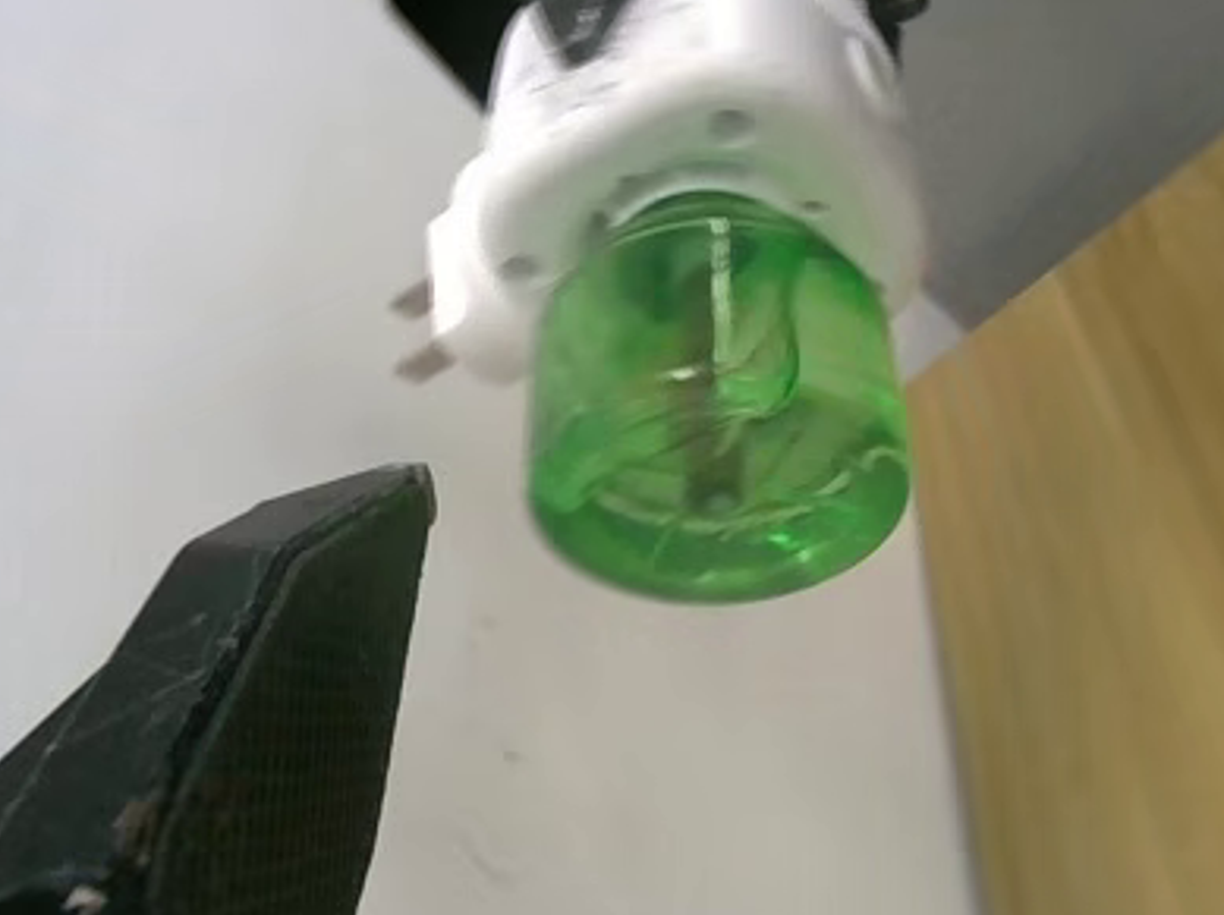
In reality, the translucent green bottle is 4.1 cm wide.
